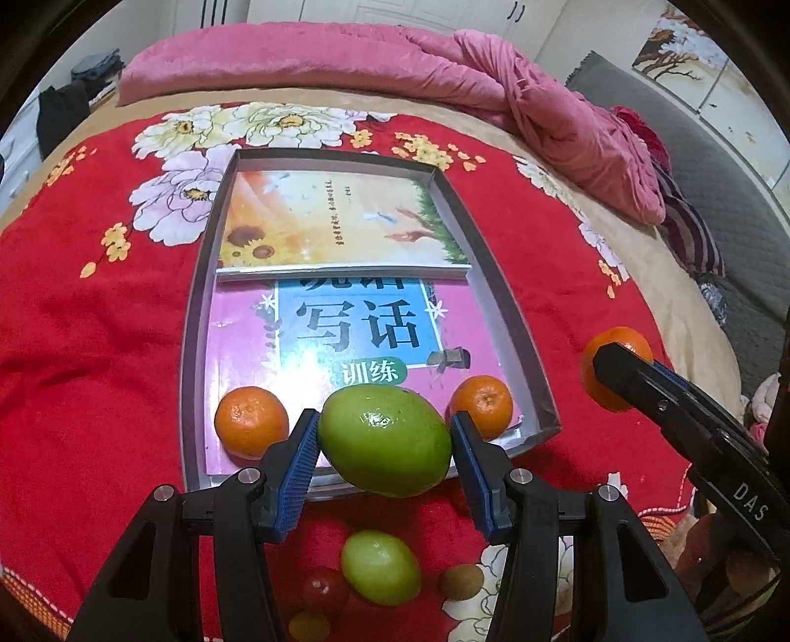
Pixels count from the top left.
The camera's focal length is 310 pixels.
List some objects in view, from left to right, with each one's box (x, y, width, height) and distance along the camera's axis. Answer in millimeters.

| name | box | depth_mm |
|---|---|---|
| gray shallow box | [180, 149, 380, 351] | 220 |
| pink book | [204, 278, 326, 198] | 192 |
| small brown fruit | [439, 564, 45, 37] | 135 |

